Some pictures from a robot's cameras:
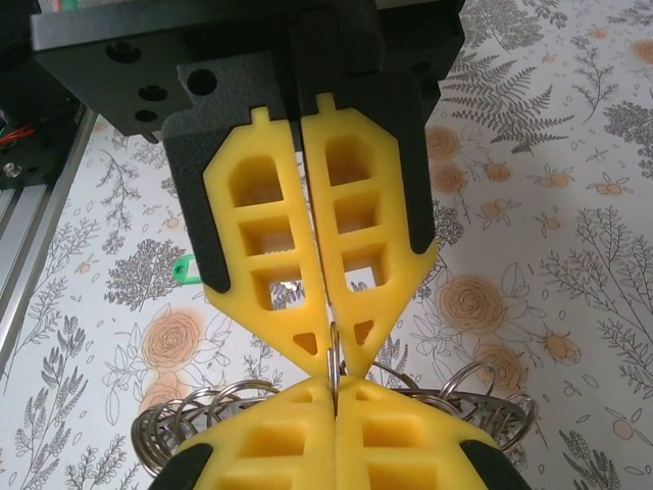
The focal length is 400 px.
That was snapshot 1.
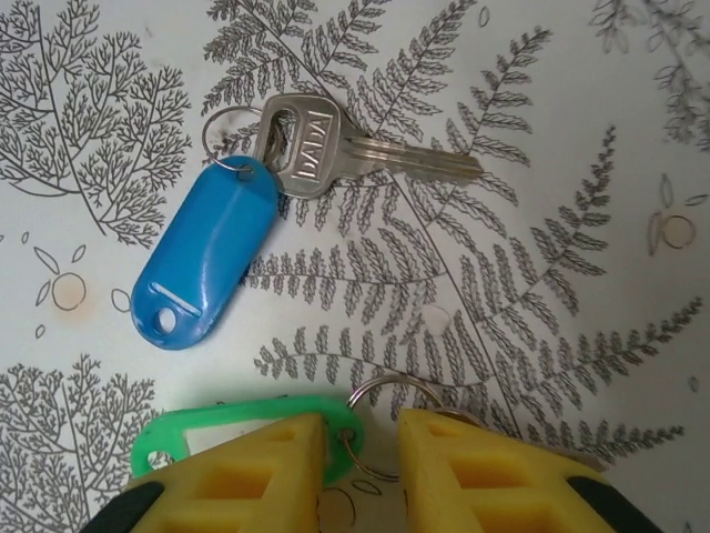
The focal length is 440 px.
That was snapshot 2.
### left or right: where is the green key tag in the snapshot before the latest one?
left

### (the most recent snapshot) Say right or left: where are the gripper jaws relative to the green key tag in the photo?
right

